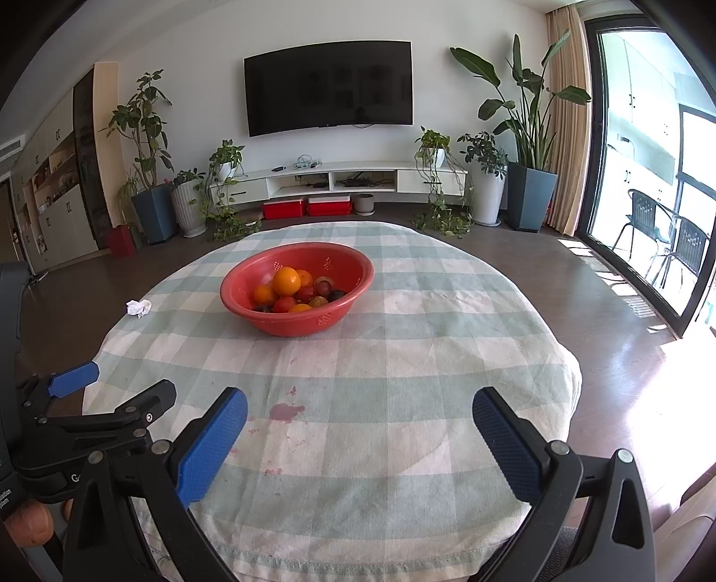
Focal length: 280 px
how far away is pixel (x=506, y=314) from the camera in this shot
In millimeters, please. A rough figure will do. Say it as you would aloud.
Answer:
three hundred forty-eight millimetres
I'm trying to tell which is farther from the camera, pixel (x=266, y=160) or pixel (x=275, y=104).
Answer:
pixel (x=266, y=160)
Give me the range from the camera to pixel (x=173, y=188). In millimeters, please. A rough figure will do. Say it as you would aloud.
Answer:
one thousand seven hundred fifty-eight millimetres
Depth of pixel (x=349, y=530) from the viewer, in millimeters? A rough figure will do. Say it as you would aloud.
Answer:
one hundred fifty-one millimetres
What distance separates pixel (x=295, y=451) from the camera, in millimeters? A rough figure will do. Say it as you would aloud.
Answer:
two hundred nine millimetres
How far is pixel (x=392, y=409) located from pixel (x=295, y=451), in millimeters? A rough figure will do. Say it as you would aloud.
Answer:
ninety-six millimetres
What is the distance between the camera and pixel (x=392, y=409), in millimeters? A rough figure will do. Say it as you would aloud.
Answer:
two hundred forty-two millimetres
